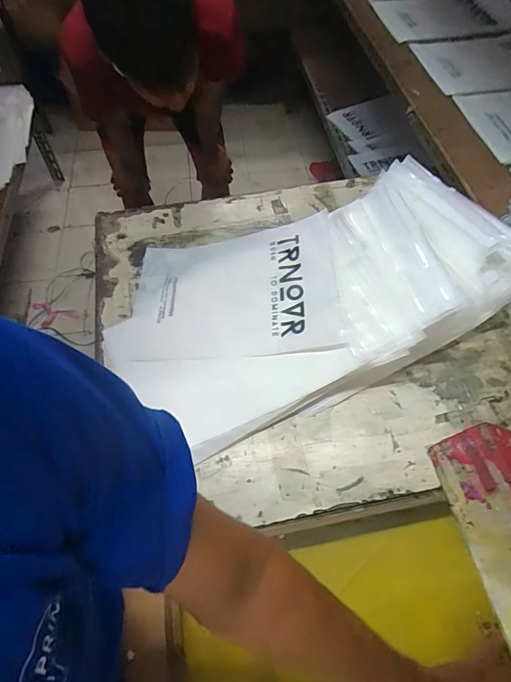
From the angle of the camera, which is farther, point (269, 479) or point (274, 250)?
point (274, 250)

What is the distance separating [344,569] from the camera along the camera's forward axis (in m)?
0.554

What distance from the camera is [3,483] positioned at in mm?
178

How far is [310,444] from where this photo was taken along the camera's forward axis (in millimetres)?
608

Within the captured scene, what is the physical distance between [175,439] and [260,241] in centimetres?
53.7

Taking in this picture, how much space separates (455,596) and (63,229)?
1804 millimetres

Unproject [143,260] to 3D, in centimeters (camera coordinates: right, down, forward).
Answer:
(-20.6, -14.8, 78.3)

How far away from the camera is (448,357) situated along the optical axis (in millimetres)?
682

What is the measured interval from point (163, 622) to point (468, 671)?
0.330 metres

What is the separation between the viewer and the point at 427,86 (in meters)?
1.002

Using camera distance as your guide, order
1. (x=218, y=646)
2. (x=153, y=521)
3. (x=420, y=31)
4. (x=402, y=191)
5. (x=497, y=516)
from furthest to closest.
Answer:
(x=420, y=31) → (x=402, y=191) → (x=218, y=646) → (x=153, y=521) → (x=497, y=516)

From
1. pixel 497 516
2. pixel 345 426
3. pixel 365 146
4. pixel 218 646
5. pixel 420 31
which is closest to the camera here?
pixel 497 516

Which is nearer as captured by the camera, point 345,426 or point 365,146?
point 345,426

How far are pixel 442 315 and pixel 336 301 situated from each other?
15.2cm

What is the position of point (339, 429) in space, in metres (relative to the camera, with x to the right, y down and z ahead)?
(0.121, 0.128, 0.618)

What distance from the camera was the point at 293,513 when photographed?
558 mm

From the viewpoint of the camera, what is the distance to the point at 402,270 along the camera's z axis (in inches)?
25.50

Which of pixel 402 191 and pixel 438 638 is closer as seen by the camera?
pixel 438 638

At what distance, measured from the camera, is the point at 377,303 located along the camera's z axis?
64.9 cm

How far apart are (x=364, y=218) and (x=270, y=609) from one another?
1.839 feet

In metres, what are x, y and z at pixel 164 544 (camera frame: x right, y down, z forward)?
(-0.054, 0.120, 0.252)

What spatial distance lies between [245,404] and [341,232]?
31.3cm

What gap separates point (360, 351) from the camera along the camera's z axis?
631 mm
